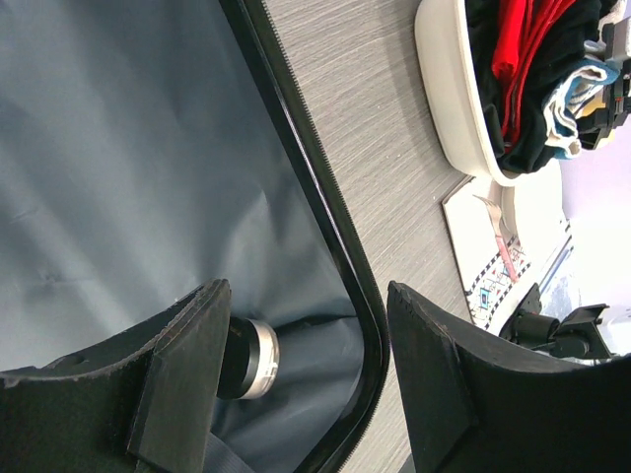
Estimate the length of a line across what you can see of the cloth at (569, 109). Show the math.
Actual span ≈ 10.4 cm
Edge pixels: (552, 146), (595, 59)
Span in pixels = √((595 − 552)² + (146 − 59)²) = 97 px
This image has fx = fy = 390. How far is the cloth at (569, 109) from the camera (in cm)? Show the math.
Distance = focal length × actual span ÷ span in pixels = 390 × 10.4 ÷ 97 = 41.8 cm
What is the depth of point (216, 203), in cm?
28.5
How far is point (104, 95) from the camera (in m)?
0.247
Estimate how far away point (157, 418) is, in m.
0.080
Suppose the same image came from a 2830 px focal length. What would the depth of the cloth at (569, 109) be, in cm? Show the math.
Distance = focal length × actual span ÷ span in pixels = 2830 × 10.4 ÷ 97 = 303.4 cm
